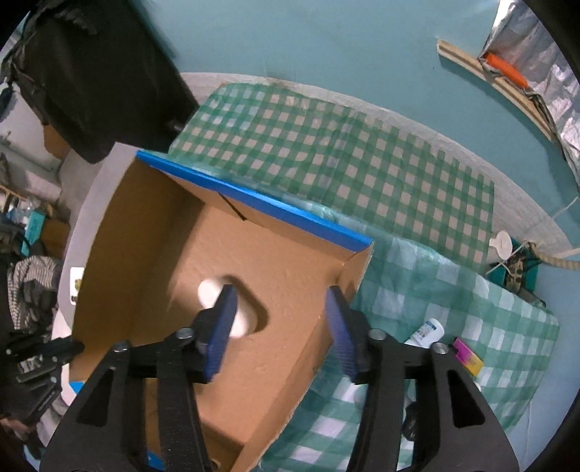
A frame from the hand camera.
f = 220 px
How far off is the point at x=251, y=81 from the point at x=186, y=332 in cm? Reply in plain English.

From the point at x=186, y=332 to the point at x=251, y=81 it is 92.8 cm.

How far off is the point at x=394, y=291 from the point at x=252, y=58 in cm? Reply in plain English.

From the point at x=252, y=58 to the point at x=394, y=291 it is 82.5 cm.

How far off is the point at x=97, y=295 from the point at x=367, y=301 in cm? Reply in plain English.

From the point at x=367, y=301 to the point at x=97, y=295 it is 30.3 cm.

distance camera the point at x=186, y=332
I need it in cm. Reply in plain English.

The distance from the camera to the point at x=186, y=332 is 7.5 cm.

